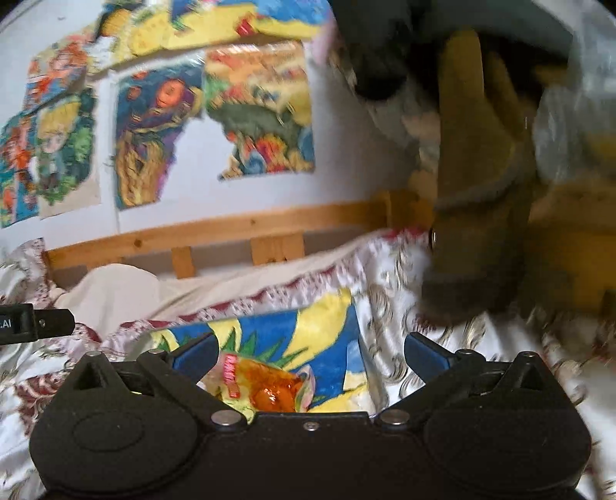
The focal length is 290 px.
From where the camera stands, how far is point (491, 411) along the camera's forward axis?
51 mm

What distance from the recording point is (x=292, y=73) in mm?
593

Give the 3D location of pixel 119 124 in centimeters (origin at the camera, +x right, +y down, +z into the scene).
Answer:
(-48.7, -35.9, 54.8)

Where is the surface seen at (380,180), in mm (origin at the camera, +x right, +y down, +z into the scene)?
(173, -214, 691)

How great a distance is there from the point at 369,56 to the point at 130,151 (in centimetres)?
59.7

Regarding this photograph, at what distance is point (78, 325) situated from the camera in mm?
407

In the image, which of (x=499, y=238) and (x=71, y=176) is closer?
(x=499, y=238)

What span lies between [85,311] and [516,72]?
82.3 centimetres

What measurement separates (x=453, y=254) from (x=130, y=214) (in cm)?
69.8

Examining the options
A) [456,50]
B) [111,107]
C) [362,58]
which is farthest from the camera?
[111,107]

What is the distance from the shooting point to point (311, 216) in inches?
24.76

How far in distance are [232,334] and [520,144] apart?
18.48 inches

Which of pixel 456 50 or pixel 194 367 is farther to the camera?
pixel 456 50

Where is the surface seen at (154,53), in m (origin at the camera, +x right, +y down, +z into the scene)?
(-0.408, -0.553, 0.511)

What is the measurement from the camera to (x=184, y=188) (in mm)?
625

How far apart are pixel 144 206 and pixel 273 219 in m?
0.331

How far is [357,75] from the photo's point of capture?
0.321 meters

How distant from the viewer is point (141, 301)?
505 mm

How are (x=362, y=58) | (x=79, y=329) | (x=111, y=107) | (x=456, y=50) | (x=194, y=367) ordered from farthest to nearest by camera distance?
(x=111, y=107), (x=79, y=329), (x=362, y=58), (x=456, y=50), (x=194, y=367)

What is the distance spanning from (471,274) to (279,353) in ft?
0.873

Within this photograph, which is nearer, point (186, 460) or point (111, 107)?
point (186, 460)

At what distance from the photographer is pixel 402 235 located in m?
0.499

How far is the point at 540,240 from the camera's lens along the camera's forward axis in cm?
28.2
